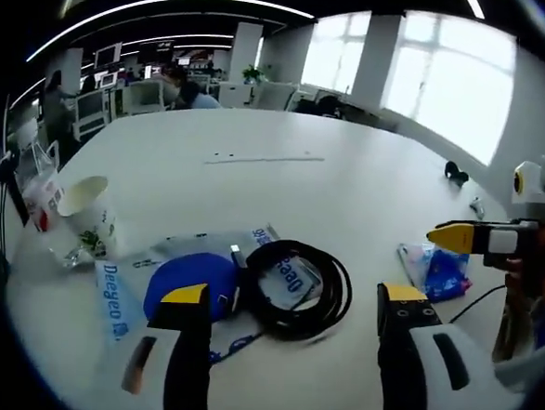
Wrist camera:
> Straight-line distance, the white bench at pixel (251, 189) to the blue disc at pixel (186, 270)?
184 millimetres
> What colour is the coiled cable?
Black
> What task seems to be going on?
The gripper seems to be reaching for the items on the table, perhaps to pick up or tidy them.
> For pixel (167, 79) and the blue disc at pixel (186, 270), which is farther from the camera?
pixel (167, 79)
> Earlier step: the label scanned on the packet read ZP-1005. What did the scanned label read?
ZP-1005
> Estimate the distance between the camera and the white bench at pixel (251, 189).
327 millimetres
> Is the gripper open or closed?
The gripper is open.
